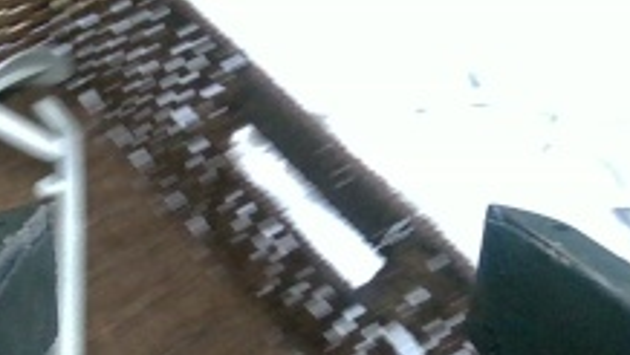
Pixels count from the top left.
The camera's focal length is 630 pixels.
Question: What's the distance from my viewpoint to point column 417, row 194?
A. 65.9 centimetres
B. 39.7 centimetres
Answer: B

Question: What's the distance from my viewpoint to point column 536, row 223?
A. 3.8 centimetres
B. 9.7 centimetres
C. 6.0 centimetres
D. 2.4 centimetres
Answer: B

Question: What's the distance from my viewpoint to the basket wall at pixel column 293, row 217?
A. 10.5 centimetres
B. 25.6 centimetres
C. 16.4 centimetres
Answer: B

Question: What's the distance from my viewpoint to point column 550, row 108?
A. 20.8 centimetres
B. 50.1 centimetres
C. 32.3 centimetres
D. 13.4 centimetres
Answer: B

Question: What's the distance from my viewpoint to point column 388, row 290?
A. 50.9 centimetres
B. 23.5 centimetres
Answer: B

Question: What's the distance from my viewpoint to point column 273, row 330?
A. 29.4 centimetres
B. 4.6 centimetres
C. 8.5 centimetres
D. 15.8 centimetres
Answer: A

